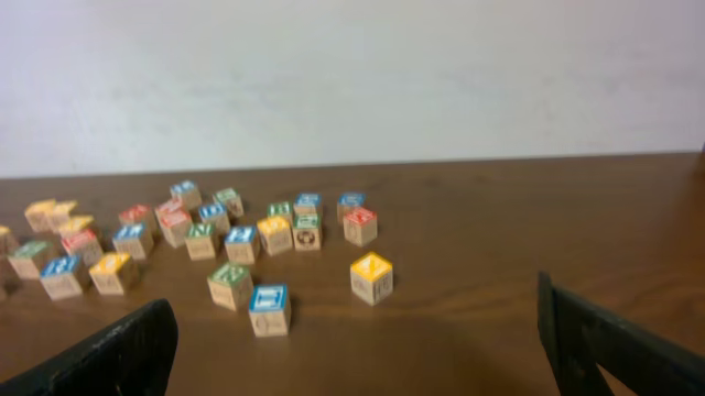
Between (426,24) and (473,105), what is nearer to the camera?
(426,24)

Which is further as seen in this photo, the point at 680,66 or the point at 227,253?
the point at 680,66

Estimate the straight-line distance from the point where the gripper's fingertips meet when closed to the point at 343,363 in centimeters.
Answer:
21.7

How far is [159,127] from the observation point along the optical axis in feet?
2.025

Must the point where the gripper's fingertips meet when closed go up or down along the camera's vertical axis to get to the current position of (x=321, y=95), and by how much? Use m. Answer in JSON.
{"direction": "up", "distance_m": 0.199}

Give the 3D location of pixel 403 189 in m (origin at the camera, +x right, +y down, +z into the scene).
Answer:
(0.083, -0.010, 0.544)

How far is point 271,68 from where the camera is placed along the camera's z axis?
56.4 cm

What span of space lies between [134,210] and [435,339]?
0.404m

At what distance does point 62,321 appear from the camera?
1.126 ft

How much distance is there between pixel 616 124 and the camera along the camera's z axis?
0.590 metres

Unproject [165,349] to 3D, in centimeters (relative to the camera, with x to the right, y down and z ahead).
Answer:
(-4.5, 3.8, 8.8)

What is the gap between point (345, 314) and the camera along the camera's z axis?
0.333 meters

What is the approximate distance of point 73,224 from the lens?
1.461 feet

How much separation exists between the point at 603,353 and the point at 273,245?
36.9 centimetres

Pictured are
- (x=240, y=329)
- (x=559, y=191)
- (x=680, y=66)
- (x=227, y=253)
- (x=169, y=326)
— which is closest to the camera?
(x=169, y=326)

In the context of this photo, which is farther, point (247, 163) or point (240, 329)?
point (247, 163)

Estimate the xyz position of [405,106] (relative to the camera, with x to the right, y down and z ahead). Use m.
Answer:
(0.093, -0.148, 0.586)

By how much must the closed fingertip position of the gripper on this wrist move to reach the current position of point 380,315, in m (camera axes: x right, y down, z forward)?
(0.029, 0.075, 0.234)

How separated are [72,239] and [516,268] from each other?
0.501 meters

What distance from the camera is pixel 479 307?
330 millimetres

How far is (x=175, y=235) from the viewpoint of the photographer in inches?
17.16

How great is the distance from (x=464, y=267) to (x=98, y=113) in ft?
2.093

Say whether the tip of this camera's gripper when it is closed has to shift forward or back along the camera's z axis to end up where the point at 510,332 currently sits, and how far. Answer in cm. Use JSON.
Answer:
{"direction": "forward", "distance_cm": 20.9}

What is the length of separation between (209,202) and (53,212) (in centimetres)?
19.8

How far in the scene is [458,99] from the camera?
1.898 ft

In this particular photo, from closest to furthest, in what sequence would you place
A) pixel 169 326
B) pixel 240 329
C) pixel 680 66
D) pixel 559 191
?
pixel 169 326 → pixel 240 329 → pixel 559 191 → pixel 680 66

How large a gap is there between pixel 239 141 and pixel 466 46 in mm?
401
